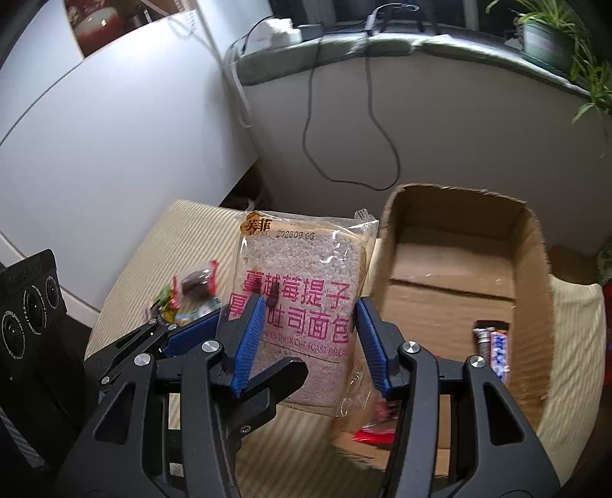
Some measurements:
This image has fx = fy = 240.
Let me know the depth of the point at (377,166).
Its depth is about 0.54 meters.
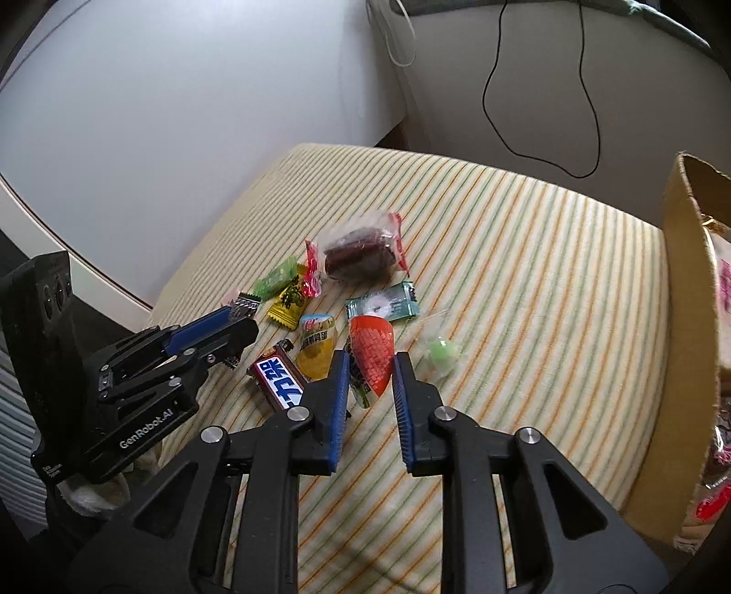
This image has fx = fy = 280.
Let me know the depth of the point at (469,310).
Its depth is about 0.16 meters.
